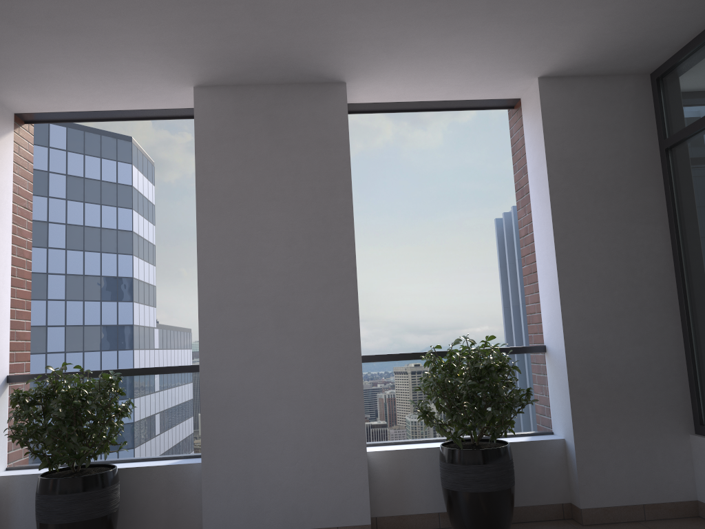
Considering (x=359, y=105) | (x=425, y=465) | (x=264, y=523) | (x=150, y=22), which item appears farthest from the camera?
(x=359, y=105)

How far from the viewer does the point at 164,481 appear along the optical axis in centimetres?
379

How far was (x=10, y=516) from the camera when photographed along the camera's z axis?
3.71m

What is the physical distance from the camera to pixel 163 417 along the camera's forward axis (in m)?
4.03

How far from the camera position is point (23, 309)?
426 cm

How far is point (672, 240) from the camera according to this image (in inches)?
158

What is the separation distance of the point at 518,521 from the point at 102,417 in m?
2.64

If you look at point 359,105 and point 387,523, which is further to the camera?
point 359,105

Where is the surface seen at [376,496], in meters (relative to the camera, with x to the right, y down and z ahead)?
(0.15, 1.46, 3.85)

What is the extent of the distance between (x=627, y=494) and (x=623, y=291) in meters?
1.26

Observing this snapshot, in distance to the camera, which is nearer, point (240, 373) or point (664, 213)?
point (240, 373)

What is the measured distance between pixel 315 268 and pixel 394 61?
1379mm

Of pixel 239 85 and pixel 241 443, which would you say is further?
pixel 239 85

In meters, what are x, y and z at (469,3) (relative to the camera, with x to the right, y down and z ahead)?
(0.61, -1.36, 3.18)

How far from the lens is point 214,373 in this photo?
3.75 metres

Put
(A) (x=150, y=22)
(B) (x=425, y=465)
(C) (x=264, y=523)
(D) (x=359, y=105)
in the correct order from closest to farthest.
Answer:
(A) (x=150, y=22) < (C) (x=264, y=523) < (B) (x=425, y=465) < (D) (x=359, y=105)

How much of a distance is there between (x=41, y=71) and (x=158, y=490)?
264cm

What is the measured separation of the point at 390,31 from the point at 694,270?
2.39 metres

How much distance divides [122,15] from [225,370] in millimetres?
2061

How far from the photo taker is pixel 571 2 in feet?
10.6

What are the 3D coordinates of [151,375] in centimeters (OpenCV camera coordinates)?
(-134, 73, 406)

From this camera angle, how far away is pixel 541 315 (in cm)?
427

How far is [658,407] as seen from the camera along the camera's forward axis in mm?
3876
